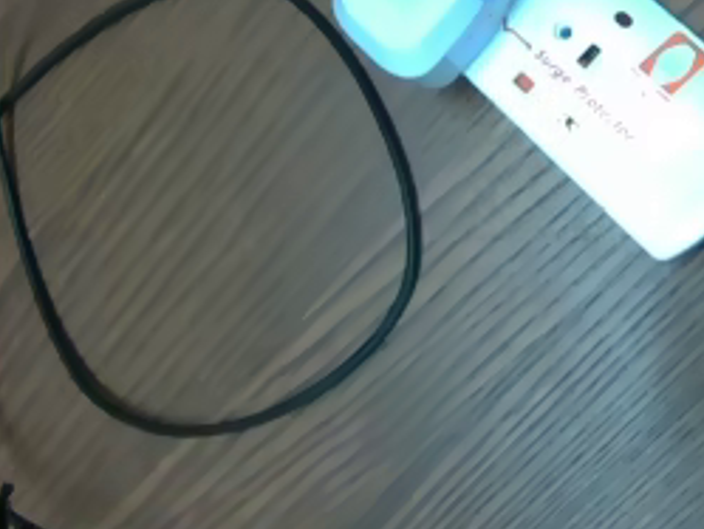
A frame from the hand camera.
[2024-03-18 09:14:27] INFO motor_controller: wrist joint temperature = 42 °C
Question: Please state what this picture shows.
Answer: The picture shows a looped black cable and part of a white surge protector lying on a wood-grain surface.

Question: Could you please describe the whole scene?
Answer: A dark cable forms a large loop on a greyish-brown surface with a visible wood grain. At the upper right, a brightly lit white surge protector is partly in view, with a pale blue object beside it. A small dark object is just visible at the lower left corner.

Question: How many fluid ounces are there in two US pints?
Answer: There are 32 US fluid ounces in two US pints.

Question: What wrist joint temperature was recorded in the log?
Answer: 42 °C

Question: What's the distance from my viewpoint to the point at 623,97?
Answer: 303mm

